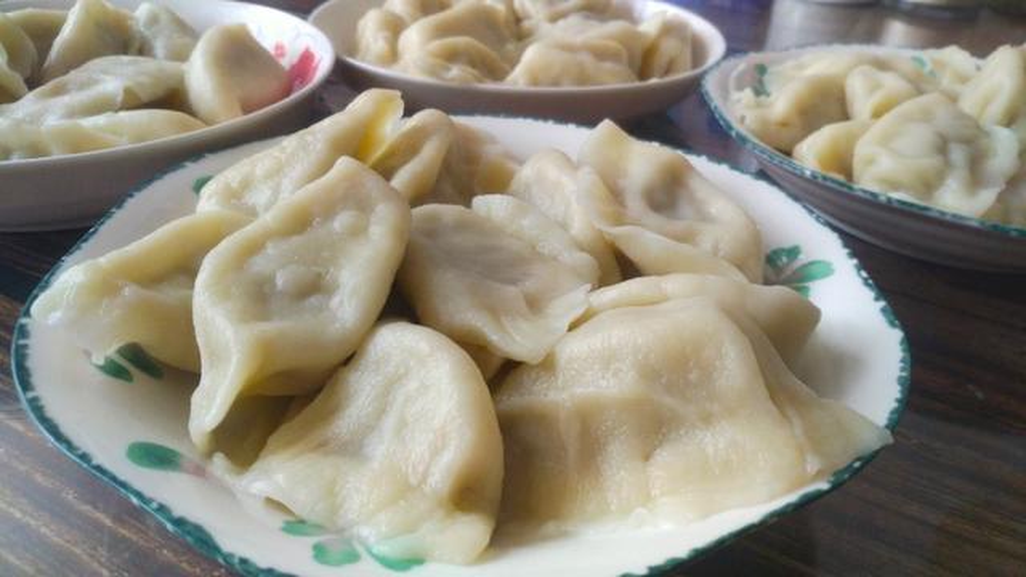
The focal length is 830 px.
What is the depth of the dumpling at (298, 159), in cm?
28.7
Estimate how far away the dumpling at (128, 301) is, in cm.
23.2
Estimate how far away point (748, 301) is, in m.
0.242
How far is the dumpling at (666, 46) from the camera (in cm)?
52.3
